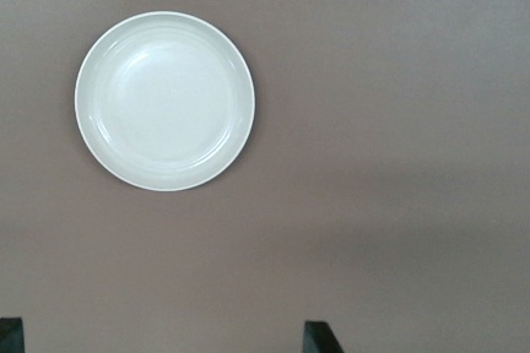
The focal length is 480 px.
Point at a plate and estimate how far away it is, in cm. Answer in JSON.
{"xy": [165, 86], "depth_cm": 54.0}
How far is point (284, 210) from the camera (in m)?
0.574
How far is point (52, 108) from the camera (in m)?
0.551
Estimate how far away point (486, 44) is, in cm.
53.2
